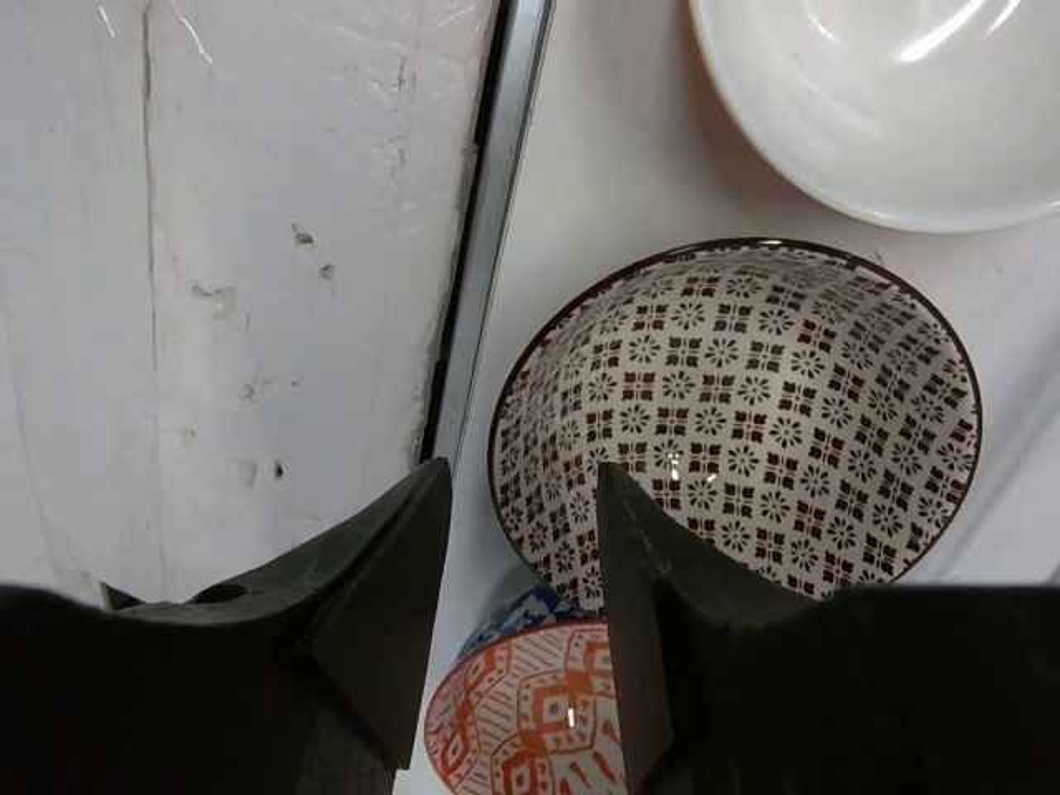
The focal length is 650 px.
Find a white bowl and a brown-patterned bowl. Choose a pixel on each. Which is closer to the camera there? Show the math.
White bowl: at (906, 111), depth ≈ 15.7 cm
Brown-patterned bowl: at (779, 388), depth ≈ 20.1 cm
Comparison: 15.7 < 20.1
Closer: white bowl
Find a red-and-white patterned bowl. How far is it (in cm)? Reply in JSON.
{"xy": [524, 713], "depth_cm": 26.3}
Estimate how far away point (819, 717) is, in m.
0.04
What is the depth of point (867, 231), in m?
0.19
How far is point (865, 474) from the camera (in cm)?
18.3
